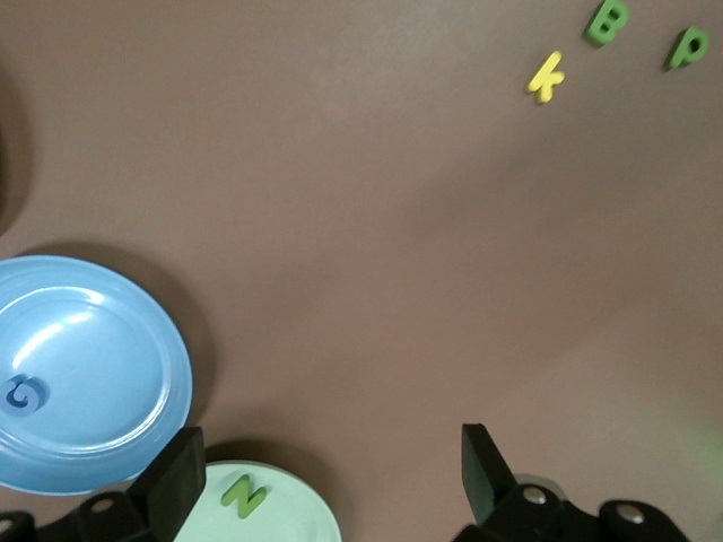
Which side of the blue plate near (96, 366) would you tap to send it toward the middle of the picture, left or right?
Left
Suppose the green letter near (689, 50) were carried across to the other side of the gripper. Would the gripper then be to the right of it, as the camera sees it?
Yes
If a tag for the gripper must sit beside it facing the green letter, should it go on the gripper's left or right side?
Right
